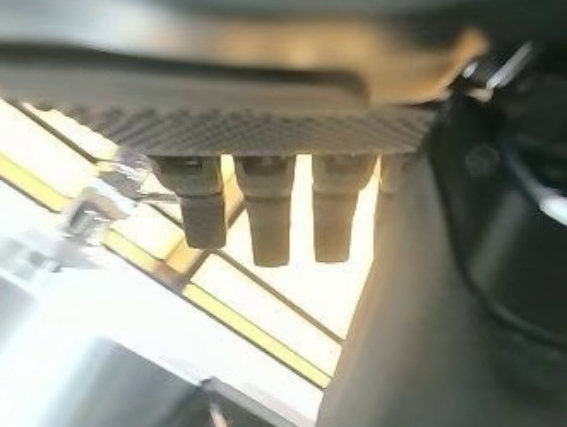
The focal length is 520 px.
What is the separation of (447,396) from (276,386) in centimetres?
49.9

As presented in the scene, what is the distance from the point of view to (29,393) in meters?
0.44

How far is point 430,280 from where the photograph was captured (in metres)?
0.06

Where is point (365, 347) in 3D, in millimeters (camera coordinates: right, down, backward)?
(10, 17, -63)

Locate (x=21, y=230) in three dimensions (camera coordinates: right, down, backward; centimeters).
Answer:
(-20.3, 1.6, -42.8)

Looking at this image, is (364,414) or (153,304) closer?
(364,414)

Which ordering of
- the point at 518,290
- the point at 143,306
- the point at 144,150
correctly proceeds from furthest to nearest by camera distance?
the point at 143,306 > the point at 144,150 > the point at 518,290

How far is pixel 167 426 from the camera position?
1.532 feet

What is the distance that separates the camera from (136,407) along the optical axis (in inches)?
18.22

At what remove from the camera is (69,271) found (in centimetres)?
44.1

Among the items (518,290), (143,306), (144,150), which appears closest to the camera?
(518,290)

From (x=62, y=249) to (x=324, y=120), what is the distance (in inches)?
16.27

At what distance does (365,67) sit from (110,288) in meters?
0.43

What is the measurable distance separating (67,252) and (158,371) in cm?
12.8

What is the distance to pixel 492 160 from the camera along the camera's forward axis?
2.00 inches

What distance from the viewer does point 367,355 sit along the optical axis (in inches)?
2.47

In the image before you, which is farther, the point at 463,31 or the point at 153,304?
the point at 153,304

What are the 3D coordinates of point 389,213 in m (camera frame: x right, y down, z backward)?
(0.013, 0.000, -0.063)

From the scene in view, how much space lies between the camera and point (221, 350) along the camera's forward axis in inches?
19.82

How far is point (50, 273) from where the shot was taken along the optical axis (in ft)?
1.43

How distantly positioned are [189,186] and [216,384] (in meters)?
0.39
